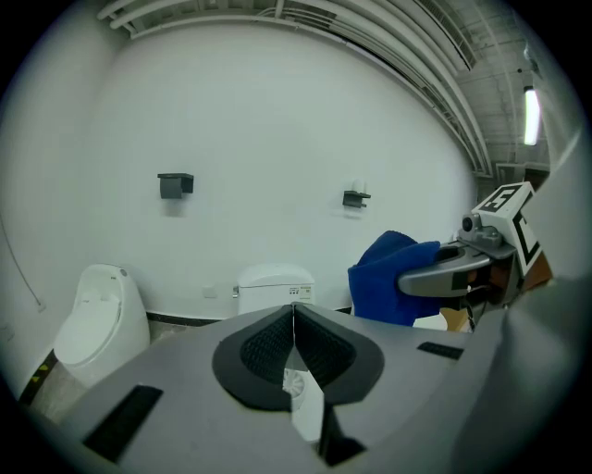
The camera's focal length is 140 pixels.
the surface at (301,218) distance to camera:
0.866 metres
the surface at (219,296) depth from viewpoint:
0.859 metres
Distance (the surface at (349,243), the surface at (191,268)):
1.102 metres
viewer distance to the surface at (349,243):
1.006 metres
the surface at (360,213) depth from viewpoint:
0.967 metres
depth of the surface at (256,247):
0.842 metres
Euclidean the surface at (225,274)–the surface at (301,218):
0.606 metres
